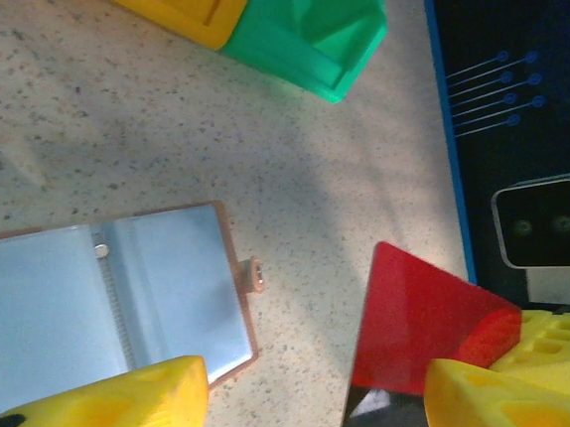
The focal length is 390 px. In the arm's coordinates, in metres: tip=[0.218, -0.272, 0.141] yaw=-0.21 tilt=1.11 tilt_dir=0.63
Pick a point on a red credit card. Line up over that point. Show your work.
Red credit card: pixel (419, 339)
Spot straight below the gripper: (87, 359)
Error right in the picture ~ 0.031 m
Error up in the picture ~ 0.010 m
Picture right, in the arm's axes = (cos(yaw), sin(yaw)) = (cos(-0.21), sin(-0.21)) = (0.978, -0.208)
Picture up, in the arm's axes = (-sin(yaw), cos(yaw)) = (0.208, 0.978)
Move = error right * picture right + error up * picture up = 0.031 * (0.978, -0.208) + 0.010 * (0.208, 0.978) = (0.032, 0.003) m
Target = tip + move = (0.218, -0.272) + (0.032, 0.003) = (0.250, -0.269) m
Length of the move = sqrt(0.032**2 + 0.003**2) = 0.032 m
Already lined up (within 0.02 m)? 0.032 >= 0.02, so no
